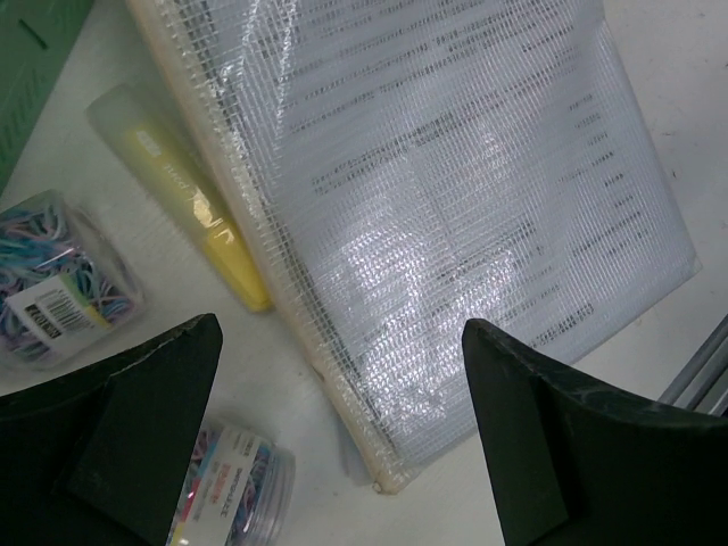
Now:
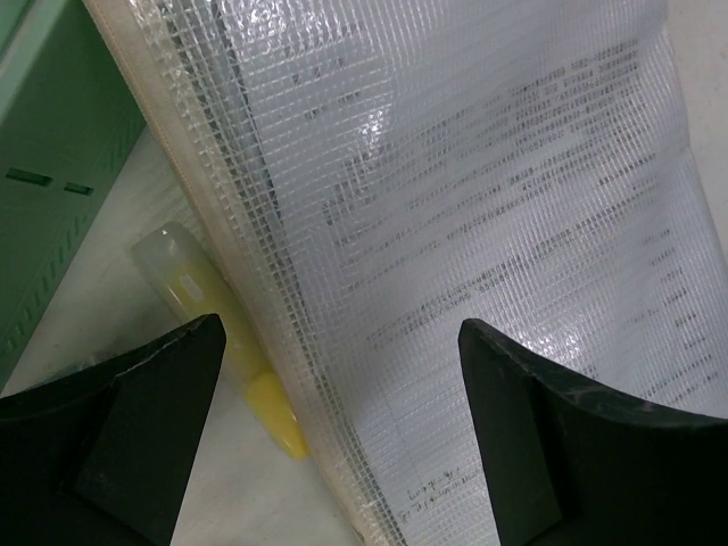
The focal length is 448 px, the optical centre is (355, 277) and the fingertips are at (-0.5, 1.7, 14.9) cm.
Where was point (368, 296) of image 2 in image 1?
[310, 140]
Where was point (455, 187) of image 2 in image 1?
[384, 41]
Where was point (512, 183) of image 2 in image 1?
[438, 43]
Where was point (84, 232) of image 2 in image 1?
[44, 95]
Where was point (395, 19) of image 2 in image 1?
out of view
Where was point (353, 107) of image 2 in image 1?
out of view
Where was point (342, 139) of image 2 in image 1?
out of view
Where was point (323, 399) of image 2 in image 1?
[278, 243]
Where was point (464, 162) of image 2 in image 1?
[390, 17]
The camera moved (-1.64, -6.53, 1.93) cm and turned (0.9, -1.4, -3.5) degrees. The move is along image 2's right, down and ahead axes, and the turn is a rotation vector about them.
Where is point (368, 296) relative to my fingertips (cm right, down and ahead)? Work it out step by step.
In image 1: (310, 140)
Lens distortion: small
Corrected for the turn = (310, 140) rotated by (-0.9, 1.4, 3.5) degrees = (329, 146)
Parallax in y = 146 - 296 = -150 px
Pixels from centre = 146 - 277 = -131 px
Depth = (focal length * move down - pixels from centre * move ahead) / parallax = (448 * (-6.53) - (-131) * 1.93) / (-150) = (-2925.44 - (-252.83)) / (-150) = -2672.61 / (-150) = 17.8 cm
Right of the camera = (x - centre x) * depth / focal length = (368 - 355) * 17.8 / 448 = 0.5 cm
Down from the camera = (y - centre y) * depth / focal length = (296 - 277) * 17.8 / 448 = 0.8 cm
Offset = (right, down, depth) - fingertips = (0.5, 0.8, 17.8) - (-0.5, 1.7, 14.9) = (1.0, -0.9, 2.9) cm
Is that point where the fingertips would close? no
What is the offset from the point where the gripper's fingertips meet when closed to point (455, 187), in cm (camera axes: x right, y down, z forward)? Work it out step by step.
In image 1: (384, 41)
Lens distortion: small
Corrected for the turn = (384, 41) rotated by (-0.9, 1.4, 3.5) degrees = (409, 52)
Parallax in y = 52 - 187 = -135 px
Pixels from centre = 52 - 277 = -225 px
Depth = (focal length * move down - pixels from centre * move ahead) / parallax = (448 * (-6.53) - (-225) * 1.93) / (-135) = (-2925.44 - (-434.25)) / (-135) = -2491.19 / (-135) = 18.5 cm
Right of the camera = (x - centre x) * depth / focal length = (455 - 355) * 18.5 / 448 = 4.1 cm
Down from the camera = (y - centre y) * depth / focal length = (187 - 277) * 18.5 / 448 = -3.7 cm
Offset = (right, down, depth) - fingertips = (4.1, -3.7, 18.5) - (-0.5, 1.7, 14.9) = (4.6, -5.4, 3.6) cm
Is that point where the fingertips would close? no
